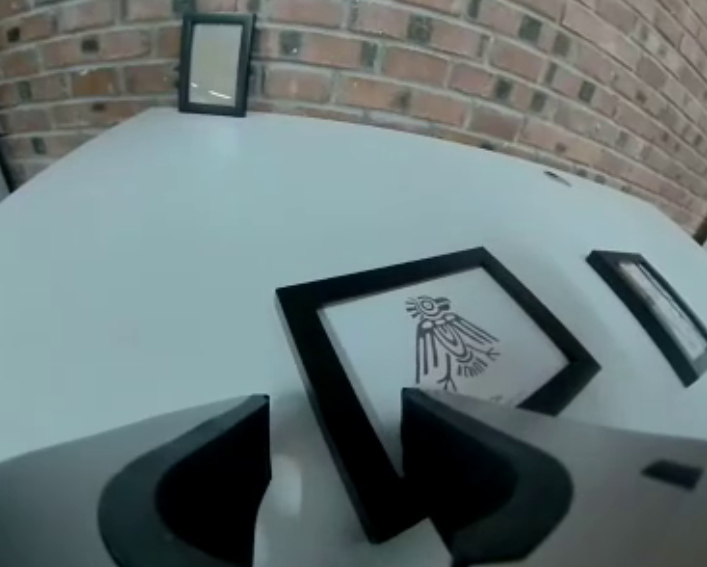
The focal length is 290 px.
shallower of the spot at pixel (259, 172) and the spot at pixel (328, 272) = The spot at pixel (328, 272).
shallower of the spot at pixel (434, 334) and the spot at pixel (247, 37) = The spot at pixel (434, 334).
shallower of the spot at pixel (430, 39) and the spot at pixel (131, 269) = The spot at pixel (131, 269).
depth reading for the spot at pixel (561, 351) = 16cm.
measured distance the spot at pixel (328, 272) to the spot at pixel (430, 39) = 44cm.
